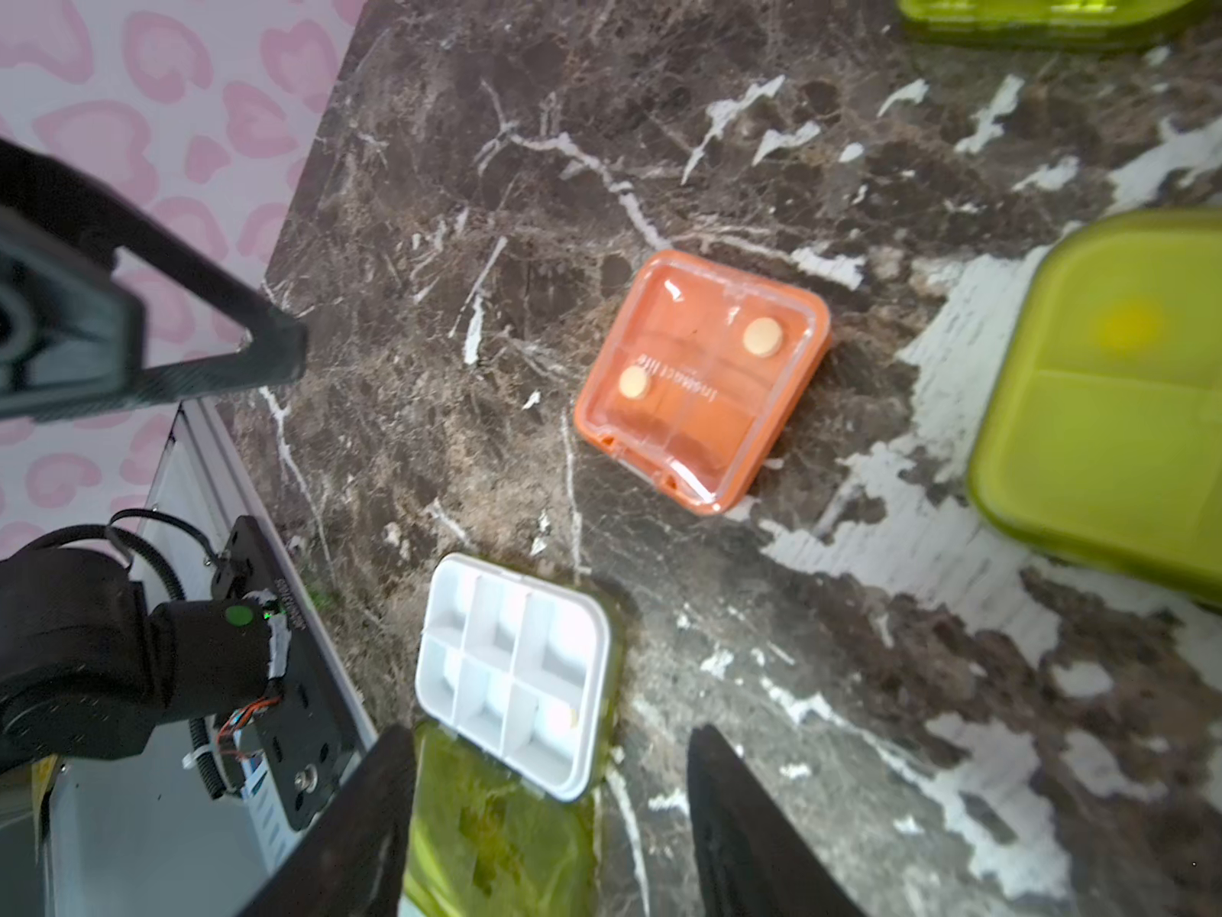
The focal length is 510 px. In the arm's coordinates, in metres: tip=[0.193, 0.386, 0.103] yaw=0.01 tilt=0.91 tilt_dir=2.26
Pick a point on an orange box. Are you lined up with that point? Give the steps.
Orange box: at (716, 345)
Going straight down, the gripper lands at: (726, 678)
Offset right in the image ≈ 0.010 m
Offset up in the image ≈ 0.097 m
Image right, in the arm's axes = (cos(yaw), sin(yaw)) = (cos(0.01), sin(0.01)) = (1.000, 0.010)
Image up, in the arm's axes = (-sin(yaw), cos(yaw)) = (-0.010, 1.000)
Move = offset right × image right + offset up × image up = 0.010 × (1.000, 0.010) + 0.097 × (-0.010, 1.000) = (0.009, 0.097) m
New position = tip + move = (0.193, 0.386) + (0.009, 0.097) = (0.202, 0.483) m
Distance to move = √(0.009² + 0.097²) = 0.097 m
Lined up (within 0.02 m)? 0.097 ≥ 0.02, so no
